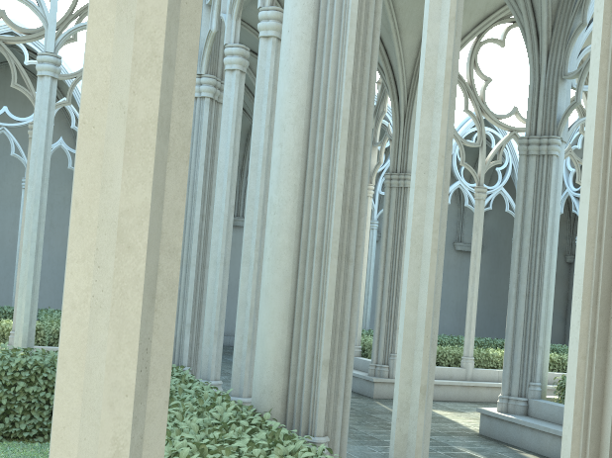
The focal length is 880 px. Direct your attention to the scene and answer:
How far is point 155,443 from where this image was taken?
5.41 feet

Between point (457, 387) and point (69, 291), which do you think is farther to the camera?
point (457, 387)

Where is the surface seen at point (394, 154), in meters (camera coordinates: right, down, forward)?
(1.63, -1.36, 16.13)

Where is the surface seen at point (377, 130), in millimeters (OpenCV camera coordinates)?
(1448, -1982, 17722)

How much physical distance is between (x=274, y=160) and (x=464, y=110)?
37.8 ft

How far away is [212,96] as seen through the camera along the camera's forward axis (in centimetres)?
1008

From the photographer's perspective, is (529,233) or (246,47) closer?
(246,47)

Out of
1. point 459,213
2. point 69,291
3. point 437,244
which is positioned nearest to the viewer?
point 69,291

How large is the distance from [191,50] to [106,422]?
71 cm

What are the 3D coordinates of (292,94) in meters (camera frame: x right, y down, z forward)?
(-0.08, -0.86, 5.74)

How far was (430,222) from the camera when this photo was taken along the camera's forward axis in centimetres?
420

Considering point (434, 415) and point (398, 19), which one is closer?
point (434, 415)

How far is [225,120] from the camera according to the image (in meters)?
8.71

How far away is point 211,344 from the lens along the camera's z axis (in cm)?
852

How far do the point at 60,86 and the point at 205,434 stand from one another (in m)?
22.5

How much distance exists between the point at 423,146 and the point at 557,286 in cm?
2889

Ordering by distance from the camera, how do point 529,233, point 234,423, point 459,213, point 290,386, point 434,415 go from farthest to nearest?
1. point 459,213
2. point 434,415
3. point 529,233
4. point 290,386
5. point 234,423

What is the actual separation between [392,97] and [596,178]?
45.6ft

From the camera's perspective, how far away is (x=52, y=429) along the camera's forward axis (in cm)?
161

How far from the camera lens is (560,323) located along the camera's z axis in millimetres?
31675

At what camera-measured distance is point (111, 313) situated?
62.0 inches

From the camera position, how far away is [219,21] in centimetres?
1033

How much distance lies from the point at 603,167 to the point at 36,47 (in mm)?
21757
